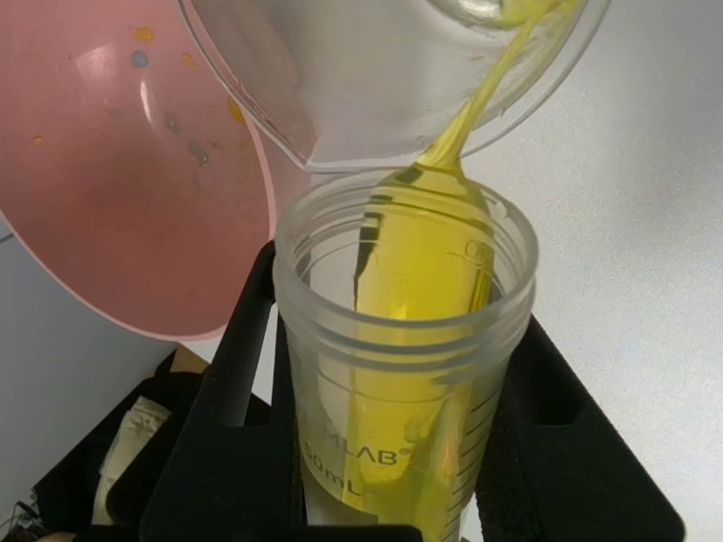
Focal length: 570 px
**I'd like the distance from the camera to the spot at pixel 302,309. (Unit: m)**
0.083 m

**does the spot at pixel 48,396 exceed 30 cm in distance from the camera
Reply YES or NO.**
YES

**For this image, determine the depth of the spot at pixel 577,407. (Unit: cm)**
8.1 cm

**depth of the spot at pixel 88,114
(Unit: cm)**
24.1 cm

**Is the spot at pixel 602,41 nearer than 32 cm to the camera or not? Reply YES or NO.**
YES

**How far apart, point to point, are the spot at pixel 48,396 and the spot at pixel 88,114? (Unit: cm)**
41.8 cm

